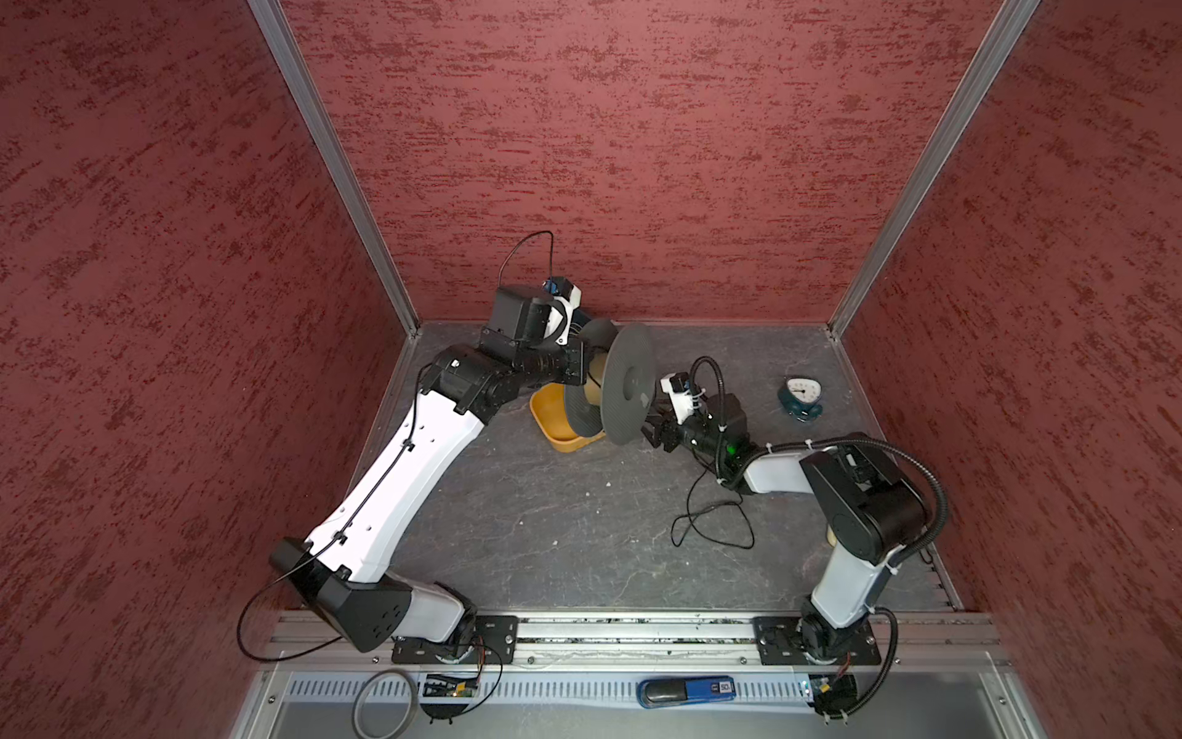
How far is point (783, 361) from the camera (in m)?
1.163
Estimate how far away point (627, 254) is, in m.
1.088
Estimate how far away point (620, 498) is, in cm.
92.9
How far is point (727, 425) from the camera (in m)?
0.732
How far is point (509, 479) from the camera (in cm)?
95.4
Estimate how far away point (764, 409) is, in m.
1.060
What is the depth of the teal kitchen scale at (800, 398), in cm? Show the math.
Actual size ≈ 10.9 cm
Edge pixels: (800, 375), (800, 421)
Size in the image = 421 - 375 = 46 px
Focal length ≈ 450 px
Depth = focal length * actual size / size in the image = 450 * 10.9 / 46 = 106.6 cm
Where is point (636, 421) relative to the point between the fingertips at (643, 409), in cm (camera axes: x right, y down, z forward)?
-1.5, 2.1, -3.0
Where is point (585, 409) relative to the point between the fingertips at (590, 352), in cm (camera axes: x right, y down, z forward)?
-0.8, 9.2, 0.6
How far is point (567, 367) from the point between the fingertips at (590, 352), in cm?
10.1
